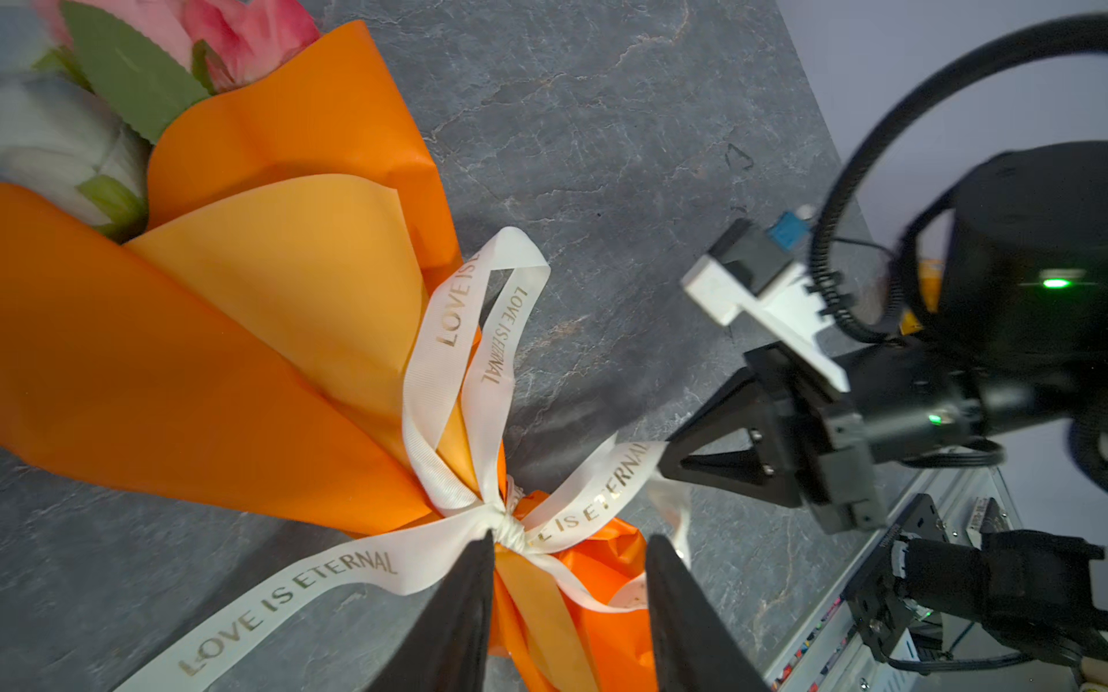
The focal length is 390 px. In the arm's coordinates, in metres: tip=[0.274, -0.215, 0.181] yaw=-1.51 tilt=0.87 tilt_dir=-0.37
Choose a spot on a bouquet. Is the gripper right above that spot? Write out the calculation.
Bouquet: pixel (244, 361)
Spot straight below the gripper: (461, 521)
Gap right in the image ≈ -0.094 m
Gap up in the image ≈ 0.063 m
Image right, in the arm's axes = (cos(yaw), sin(yaw)) = (cos(-1.51), sin(-1.51)) = (0.061, -0.998)
Image up, in the arm's axes = (-sin(yaw), cos(yaw)) = (0.998, 0.061)
Move = gap right · image right + gap up · image up = -0.094 · (0.061, -0.998) + 0.063 · (0.998, 0.061) = (0.057, 0.098) m
New position = tip + move = (0.274, -0.215) + (0.057, 0.098) = (0.331, -0.117) m
Length of the move = √(0.057² + 0.098²) = 0.113 m
Lined up (within 0.02 m)? 0.113 ≥ 0.02, so no
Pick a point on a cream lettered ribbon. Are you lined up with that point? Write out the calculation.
Cream lettered ribbon: pixel (401, 560)
Spot straight below the gripper: (461, 521)
Gap right in the image ≈ -0.023 m
Gap up in the image ≈ -0.015 m
Image right, in the arm's axes = (cos(yaw), sin(yaw)) = (cos(-1.51), sin(-1.51)) = (0.061, -0.998)
Image up, in the arm's axes = (-sin(yaw), cos(yaw)) = (0.998, 0.061)
Move = gap right · image right + gap up · image up = -0.023 · (0.061, -0.998) + (-0.015) · (0.998, 0.061) = (-0.016, 0.022) m
New position = tip + move = (0.274, -0.215) + (-0.016, 0.022) = (0.258, -0.193) m
Length of the move = √((-0.016)² + 0.022²) = 0.027 m
Lined up (within 0.02 m)? 0.027 ≥ 0.02, so no
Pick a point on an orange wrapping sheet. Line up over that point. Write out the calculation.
Orange wrapping sheet: pixel (148, 399)
Spot straight below the gripper: (461, 521)
Gap right in the image ≈ -0.119 m
Gap up in the image ≈ 0.045 m
Image right, in the arm's axes = (cos(yaw), sin(yaw)) = (cos(-1.51), sin(-1.51)) = (0.061, -0.998)
Image up, in the arm's axes = (-sin(yaw), cos(yaw)) = (0.998, 0.061)
Move = gap right · image right + gap up · image up = -0.119 · (0.061, -0.998) + 0.045 · (0.998, 0.061) = (0.038, 0.122) m
New position = tip + move = (0.274, -0.215) + (0.038, 0.122) = (0.312, -0.093) m
Length of the move = √(0.038² + 0.122²) = 0.128 m
Lined up already (within 0.02 m)? 0.128 ≥ 0.02, so no
